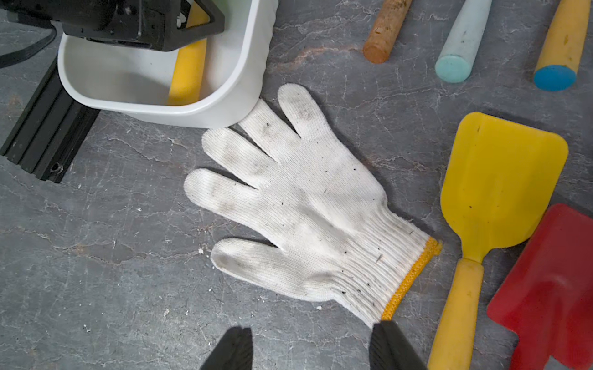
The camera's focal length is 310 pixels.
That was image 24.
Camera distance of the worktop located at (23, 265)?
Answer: 306 millimeters
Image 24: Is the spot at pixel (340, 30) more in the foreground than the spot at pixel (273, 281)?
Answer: no
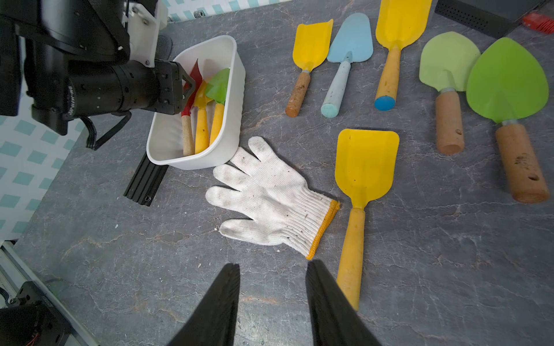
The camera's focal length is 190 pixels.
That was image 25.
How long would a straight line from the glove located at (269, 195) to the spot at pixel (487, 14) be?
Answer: 380 millimeters
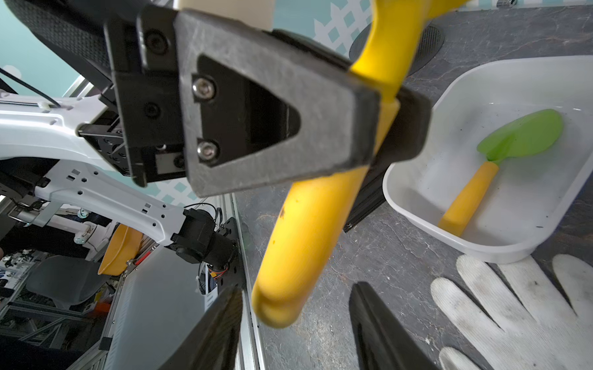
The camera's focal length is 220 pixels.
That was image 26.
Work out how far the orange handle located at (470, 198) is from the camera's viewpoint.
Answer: 272 millimeters
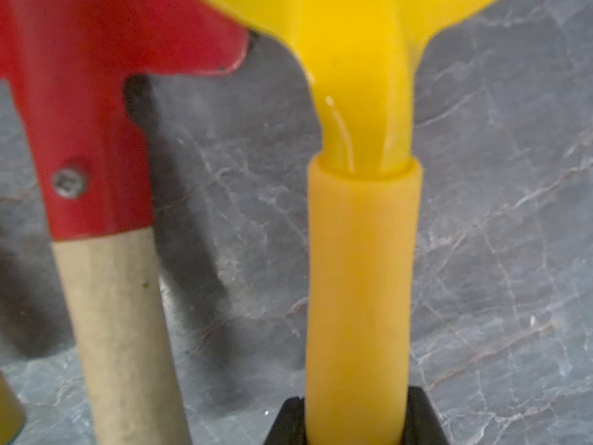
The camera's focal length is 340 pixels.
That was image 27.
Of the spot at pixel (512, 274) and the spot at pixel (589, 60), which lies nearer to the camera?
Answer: the spot at pixel (589, 60)
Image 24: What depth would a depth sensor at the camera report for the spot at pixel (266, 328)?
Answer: 250 millimeters
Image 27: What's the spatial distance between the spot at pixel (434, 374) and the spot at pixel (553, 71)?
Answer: 95 millimeters
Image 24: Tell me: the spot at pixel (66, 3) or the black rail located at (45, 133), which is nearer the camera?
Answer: the spot at pixel (66, 3)
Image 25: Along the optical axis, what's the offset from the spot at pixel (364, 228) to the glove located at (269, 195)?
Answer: 52 millimeters
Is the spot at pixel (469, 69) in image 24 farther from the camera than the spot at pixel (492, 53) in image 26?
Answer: no
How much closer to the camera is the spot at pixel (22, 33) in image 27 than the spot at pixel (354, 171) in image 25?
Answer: 190 millimeters
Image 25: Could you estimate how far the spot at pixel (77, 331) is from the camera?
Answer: 340 millimeters
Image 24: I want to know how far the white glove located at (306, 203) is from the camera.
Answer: 254 millimeters
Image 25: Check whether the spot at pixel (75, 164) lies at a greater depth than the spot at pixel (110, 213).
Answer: yes
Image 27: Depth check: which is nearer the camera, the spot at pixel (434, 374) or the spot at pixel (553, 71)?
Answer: the spot at pixel (553, 71)
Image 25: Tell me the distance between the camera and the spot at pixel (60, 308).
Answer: 372 millimeters
